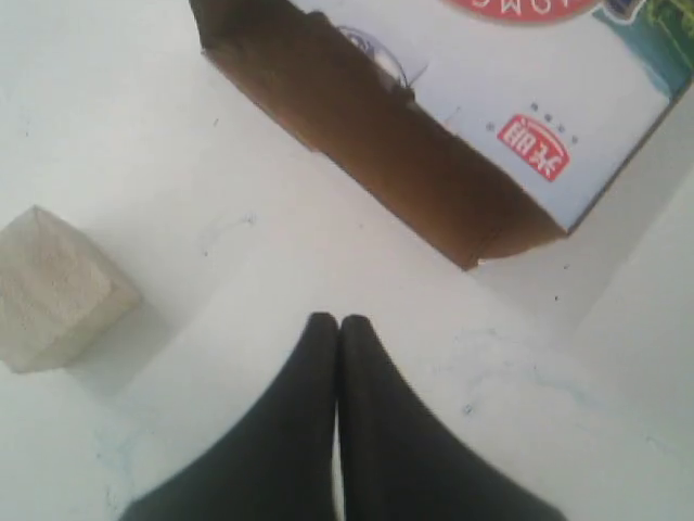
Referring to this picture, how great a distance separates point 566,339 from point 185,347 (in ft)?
0.780

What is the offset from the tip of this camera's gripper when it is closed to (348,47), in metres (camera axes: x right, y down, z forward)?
(0.002, -0.111, 0.102)

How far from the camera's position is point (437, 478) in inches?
2.61

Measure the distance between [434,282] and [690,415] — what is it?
18.1 centimetres

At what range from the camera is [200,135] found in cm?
35.4

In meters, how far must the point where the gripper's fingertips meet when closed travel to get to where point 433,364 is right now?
0.223

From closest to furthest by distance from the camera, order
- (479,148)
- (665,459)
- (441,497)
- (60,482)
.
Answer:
(441,497) < (479,148) < (60,482) < (665,459)

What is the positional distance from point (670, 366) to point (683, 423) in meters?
0.035

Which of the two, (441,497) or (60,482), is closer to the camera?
(441,497)

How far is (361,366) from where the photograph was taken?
10.0 centimetres

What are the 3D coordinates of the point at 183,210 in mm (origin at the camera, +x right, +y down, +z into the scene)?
(-103, -18, 340)

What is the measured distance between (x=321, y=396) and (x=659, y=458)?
0.331 meters

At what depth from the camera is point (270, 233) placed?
342mm

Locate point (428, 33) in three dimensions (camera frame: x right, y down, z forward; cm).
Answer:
(3.5, -8.8, 23.1)

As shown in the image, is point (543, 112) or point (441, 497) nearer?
point (441, 497)

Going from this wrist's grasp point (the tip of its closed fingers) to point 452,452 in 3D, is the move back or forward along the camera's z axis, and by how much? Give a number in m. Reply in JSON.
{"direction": "back", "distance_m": 0.046}

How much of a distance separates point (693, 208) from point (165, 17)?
1.285 feet

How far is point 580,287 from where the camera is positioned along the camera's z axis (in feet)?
1.164

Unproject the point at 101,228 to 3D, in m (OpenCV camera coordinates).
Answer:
(-0.151, -0.006, 0.331)

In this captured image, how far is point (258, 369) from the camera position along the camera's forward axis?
320 millimetres

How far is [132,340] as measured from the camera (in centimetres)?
31.6

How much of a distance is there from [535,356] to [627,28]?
195 millimetres

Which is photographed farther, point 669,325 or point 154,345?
point 669,325

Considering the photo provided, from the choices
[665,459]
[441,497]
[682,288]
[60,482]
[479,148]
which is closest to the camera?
[441,497]

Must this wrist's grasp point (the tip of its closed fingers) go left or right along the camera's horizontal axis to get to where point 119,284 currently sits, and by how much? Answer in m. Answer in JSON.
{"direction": "left", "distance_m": 0.117}

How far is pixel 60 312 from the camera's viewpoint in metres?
0.258

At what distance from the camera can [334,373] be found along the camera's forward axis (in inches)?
3.89
